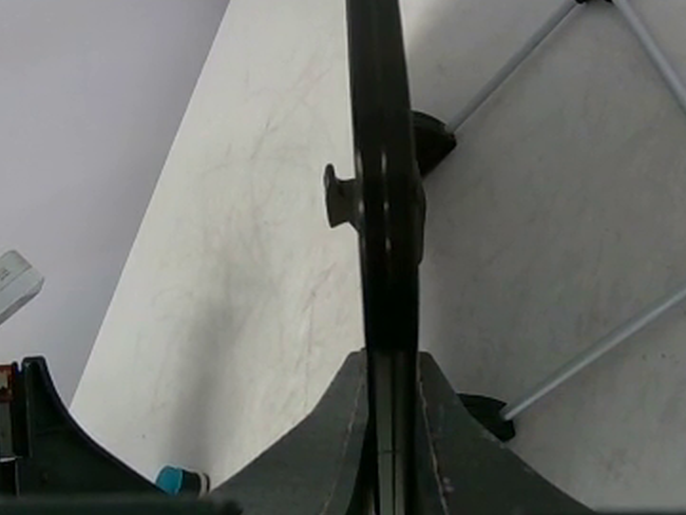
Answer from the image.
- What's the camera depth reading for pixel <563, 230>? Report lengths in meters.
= 0.262
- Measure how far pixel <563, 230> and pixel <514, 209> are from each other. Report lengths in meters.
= 0.032
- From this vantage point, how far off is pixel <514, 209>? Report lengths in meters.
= 0.290
